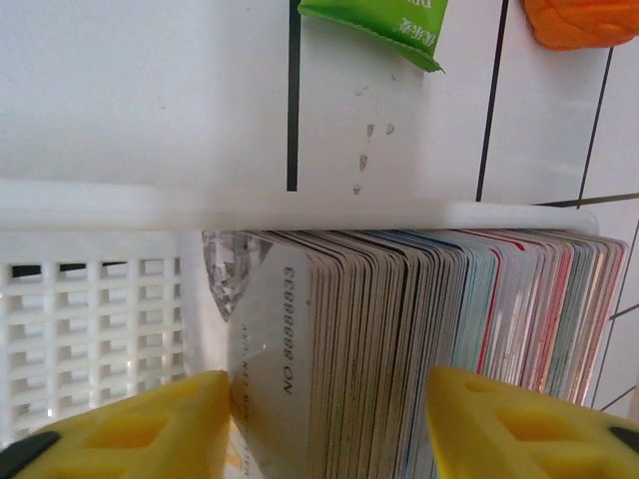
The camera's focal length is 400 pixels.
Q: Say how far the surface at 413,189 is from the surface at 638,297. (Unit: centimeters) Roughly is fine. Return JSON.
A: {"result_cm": 30}
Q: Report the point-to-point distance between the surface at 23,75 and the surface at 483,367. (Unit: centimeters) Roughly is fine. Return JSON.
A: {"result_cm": 14}
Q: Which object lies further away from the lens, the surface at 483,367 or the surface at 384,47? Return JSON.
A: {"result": "surface at 384,47"}
